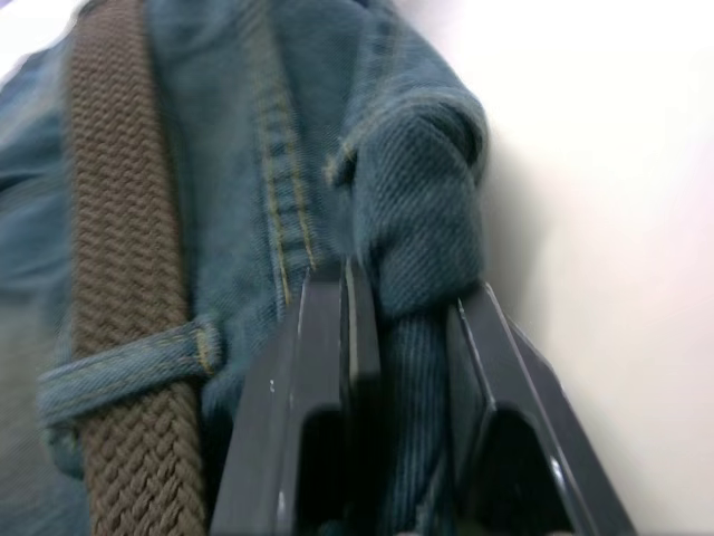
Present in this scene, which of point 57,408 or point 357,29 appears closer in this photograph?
point 57,408

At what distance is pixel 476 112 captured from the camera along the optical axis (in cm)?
8.6

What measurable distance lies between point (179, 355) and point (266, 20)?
0.103 meters

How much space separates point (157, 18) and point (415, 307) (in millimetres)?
146

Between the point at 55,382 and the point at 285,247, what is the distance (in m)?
0.057

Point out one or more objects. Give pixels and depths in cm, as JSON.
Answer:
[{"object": "braided belt", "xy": [128, 279], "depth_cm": 10.5}]

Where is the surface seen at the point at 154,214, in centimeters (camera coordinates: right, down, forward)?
(-5.3, -1.3, 11.5)

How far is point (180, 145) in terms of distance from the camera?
0.130 meters

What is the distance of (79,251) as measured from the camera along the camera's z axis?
0.368 feet

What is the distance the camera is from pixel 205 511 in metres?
0.076

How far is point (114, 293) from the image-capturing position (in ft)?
0.340

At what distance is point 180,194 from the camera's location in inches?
4.82

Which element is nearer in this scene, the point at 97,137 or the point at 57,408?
the point at 57,408

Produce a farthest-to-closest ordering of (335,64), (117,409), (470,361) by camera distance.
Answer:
(335,64) > (117,409) > (470,361)

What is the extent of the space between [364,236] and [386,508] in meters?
0.042

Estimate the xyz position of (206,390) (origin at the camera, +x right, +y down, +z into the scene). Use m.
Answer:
(-0.031, 0.026, 0.091)

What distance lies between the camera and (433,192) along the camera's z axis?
73 mm

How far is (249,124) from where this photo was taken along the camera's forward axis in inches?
4.71
